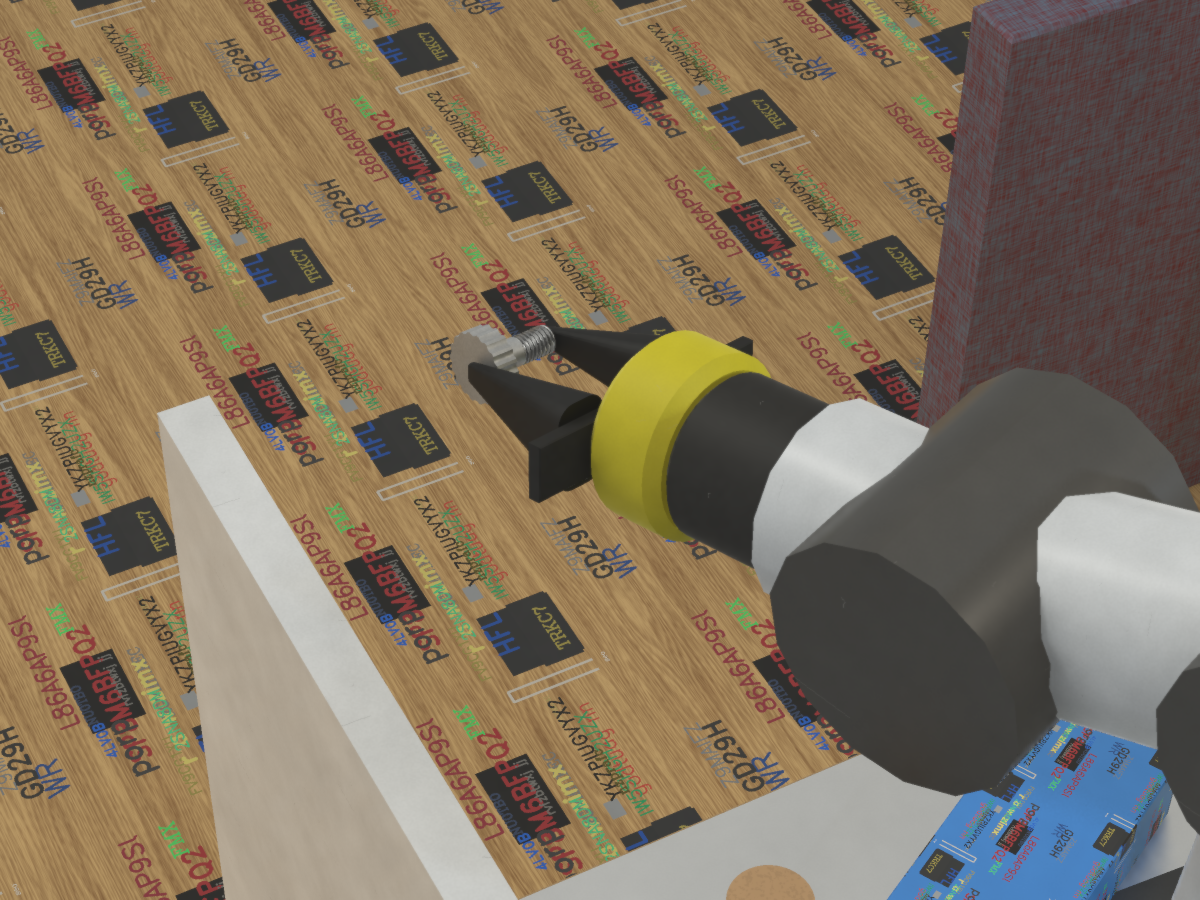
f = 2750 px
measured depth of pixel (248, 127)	3.1 metres
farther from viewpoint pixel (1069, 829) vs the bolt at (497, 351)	pixel (1069, 829)
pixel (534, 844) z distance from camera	2.4 metres
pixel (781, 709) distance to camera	2.5 metres
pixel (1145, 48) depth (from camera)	2.3 metres
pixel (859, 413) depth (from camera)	0.9 metres
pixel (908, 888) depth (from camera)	1.2 metres
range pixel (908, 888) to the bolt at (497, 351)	0.4 metres
